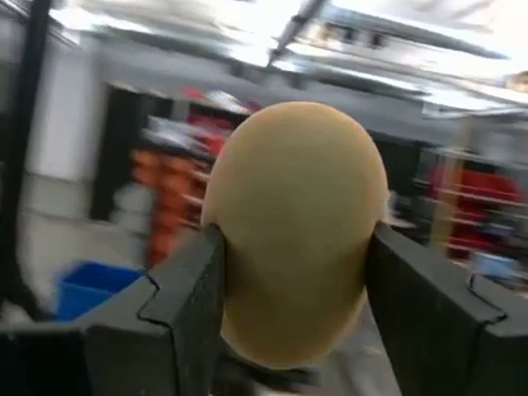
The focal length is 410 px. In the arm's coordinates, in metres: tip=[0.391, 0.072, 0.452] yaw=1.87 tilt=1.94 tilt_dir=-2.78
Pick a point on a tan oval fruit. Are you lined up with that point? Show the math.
Tan oval fruit: pixel (296, 225)
Going straight down, the gripper lands at: (273, 350)
Offset right in the picture ≈ -0.001 m
Offset up in the picture ≈ -0.013 m, ignoring height (the point only appears above the landing spot because of the viewpoint)
Picture right, in the arm's axes = (cos(yaw), sin(yaw)) = (cos(1.87), sin(1.87)) = (-0.295, 0.956)
Picture up, in the arm's axes = (-sin(yaw), cos(yaw)) = (-0.956, -0.295)
Move = offset right × picture right + offset up × picture up = -0.001 × (-0.295, 0.956) + (-0.013) × (-0.956, -0.295) = (0.013, 0.003) m
New position = tip + move = (0.391, 0.072) + (0.013, 0.003) = (0.404, 0.075) m
Distance to move = √(0.013² + 0.003²) = 0.013 m
Lined up (within 0.02 m)? 0.013 < 0.02, so yes
